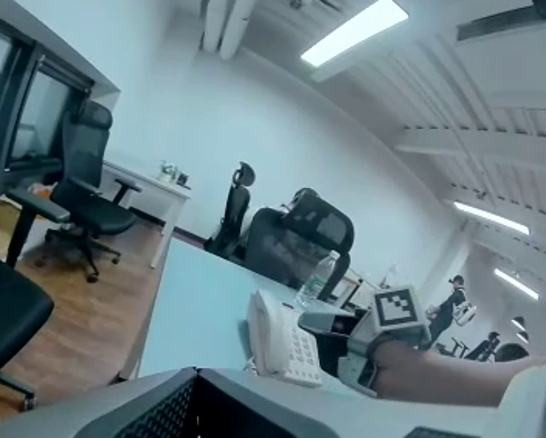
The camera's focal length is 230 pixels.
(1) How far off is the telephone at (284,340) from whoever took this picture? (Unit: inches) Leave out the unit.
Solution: 18.6
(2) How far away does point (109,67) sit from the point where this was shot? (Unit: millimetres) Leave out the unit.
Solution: 1409
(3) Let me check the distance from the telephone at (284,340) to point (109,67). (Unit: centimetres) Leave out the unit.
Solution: 215.9
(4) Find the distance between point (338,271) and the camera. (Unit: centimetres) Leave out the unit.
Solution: 109.1
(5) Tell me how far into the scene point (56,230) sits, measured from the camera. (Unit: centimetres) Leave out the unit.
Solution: 124.6
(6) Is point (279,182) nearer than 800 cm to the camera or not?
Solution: Yes.
